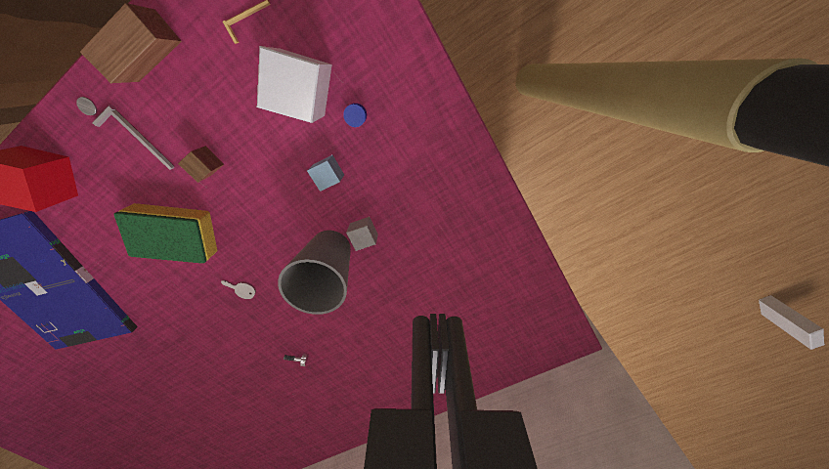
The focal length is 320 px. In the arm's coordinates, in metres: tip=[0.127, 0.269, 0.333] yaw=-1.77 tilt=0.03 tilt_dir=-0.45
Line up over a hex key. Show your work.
Hex key: pixel (241, 17)
Where the gripper would land: (421, 160)
Offset right in the image ≈ -0.172 m
Offset up in the image ≈ 0.134 m
Image right, in the arm's axes = (cos(yaw), sin(yaw)) = (cos(-1.77), sin(-1.77)) = (-0.198, -0.980)
Image up, in the arm's axes = (-sin(yaw), cos(yaw)) = (0.980, -0.198)
Move = offset right × image right + offset up × image up = -0.172 × (-0.198, -0.980) + 0.134 × (0.980, -0.198) = (0.165, 0.142) m
Target = tip + move = (0.127, 0.269) + (0.165, 0.142) = (0.292, 0.411) m
Length of the move = √(0.165² + 0.142²) = 0.218 m
Lined up before the move (within 0.02 m)? 0.218 ≥ 0.02, so no
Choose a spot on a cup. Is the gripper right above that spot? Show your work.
Cup: pixel (315, 278)
Where the gripper would land: (421, 160)
Offset right in the image ≈ -0.130 m
Offset up in the image ≈ -0.141 m
Image right, in the arm's axes = (cos(yaw), sin(yaw)) = (cos(-1.77), sin(-1.77)) = (-0.198, -0.980)
Image up, in the arm's axes = (-sin(yaw), cos(yaw)) = (0.980, -0.198)
Move = offset right × image right + offset up × image up = -0.130 × (-0.198, -0.980) + (-0.141) × (0.980, -0.198) = (-0.112, 0.155) m
Target = tip + move = (0.127, 0.269) + (-0.112, 0.155) = (0.015, 0.424) m
Length of the move = √((-0.112)² + 0.155²) = 0.191 m
Lined up (within 0.02 m)? 0.191 ≥ 0.02, so no
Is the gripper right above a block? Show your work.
Block: pixel (326, 173)
Where the gripper would land: (421, 160)
Offset right in the image ≈ -0.104 m
Offset up in the image ≈ -0.009 m
Image right, in the arm's axes = (cos(yaw), sin(yaw)) = (cos(-1.77), sin(-1.77)) = (-0.198, -0.980)
Image up, in the arm's axes = (-sin(yaw), cos(yaw)) = (0.980, -0.198)
Move = offset right × image right + offset up × image up = -0.104 × (-0.198, -0.980) + (-0.009) × (0.980, -0.198) = (0.012, 0.104) m
Target = tip + move = (0.127, 0.269) + (0.012, 0.104) = (0.139, 0.373) m
Length of the move = √(0.012² + 0.104²) = 0.105 m
Lined up (within 0.02 m)? 0.105 ≥ 0.02, so no
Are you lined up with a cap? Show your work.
Cap: pixel (355, 114)
Where the gripper would land: (421, 160)
Offset right in the image ≈ -0.070 m
Offset up in the image ≈ 0.050 m
Image right, in the arm's axes = (cos(yaw), sin(yaw)) = (cos(-1.77), sin(-1.77)) = (-0.198, -0.980)
Image up, in the arm's axes = (-sin(yaw), cos(yaw)) = (0.980, -0.198)
Move = offset right × image right + offset up × image up = -0.070 × (-0.198, -0.980) + 0.050 × (0.980, -0.198) = (0.063, 0.059) m
Target = tip + move = (0.127, 0.269) + (0.063, 0.059) = (0.190, 0.328) m
Length of the move = √(0.063² + 0.059²) = 0.086 m
Lined up (within 0.02 m)? 0.086 ≥ 0.02, so no
